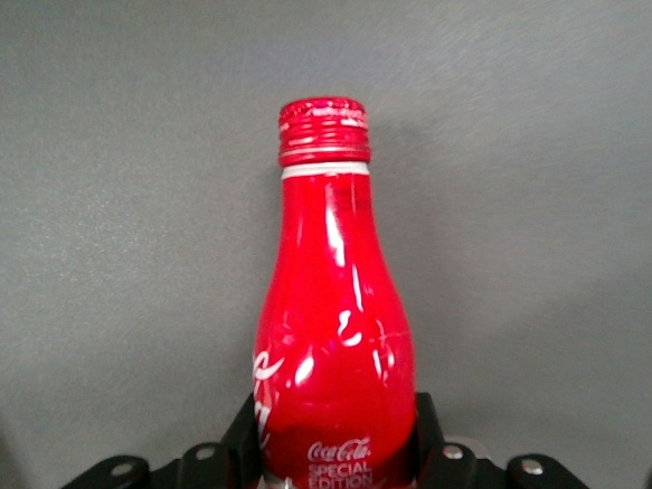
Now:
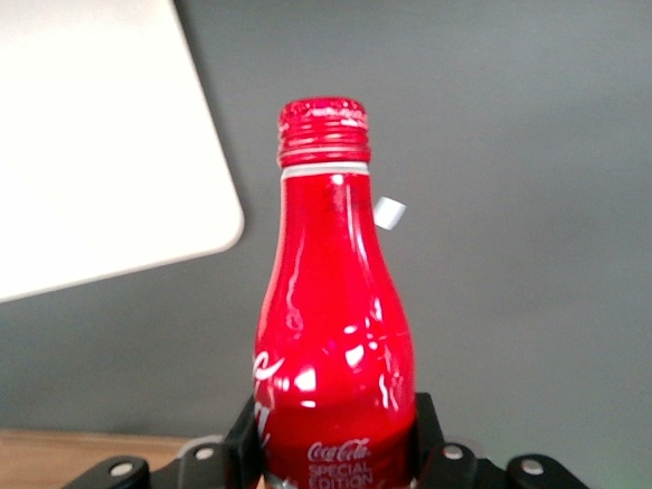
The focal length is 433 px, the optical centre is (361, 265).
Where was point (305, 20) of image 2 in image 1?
[62, 42]
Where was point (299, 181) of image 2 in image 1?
moved
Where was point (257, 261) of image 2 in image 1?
out of view
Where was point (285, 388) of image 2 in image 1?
moved
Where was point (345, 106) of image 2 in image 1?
moved
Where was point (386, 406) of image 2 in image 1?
moved
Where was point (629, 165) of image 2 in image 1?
out of view
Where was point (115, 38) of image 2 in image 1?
out of view
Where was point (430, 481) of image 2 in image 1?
on the gripper
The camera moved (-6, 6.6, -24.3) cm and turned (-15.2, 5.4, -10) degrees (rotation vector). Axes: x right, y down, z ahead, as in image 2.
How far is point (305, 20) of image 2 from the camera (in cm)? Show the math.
Match in image 1: (62, 42)
Lens distortion: small
Without the rotation = (62, 42) rotated by (15.2, -5.4, 10) degrees = (-15, -235)
Shift in x = -15 - 305 = -320 px
Pixels from centre = -15 - 361 = -376 px
Depth = (focal length * move right - pixels from centre * move ahead) / shift = (433 * (-6) - (-376) * (-24.3)) / (-320) = (-2598 - 9136.8) / (-320) = -11734.8 / (-320) = 36.7 cm
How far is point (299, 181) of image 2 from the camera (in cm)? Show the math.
Match in image 1: it moved, so can't triangulate
Estimated depth ≈ 11.8 cm
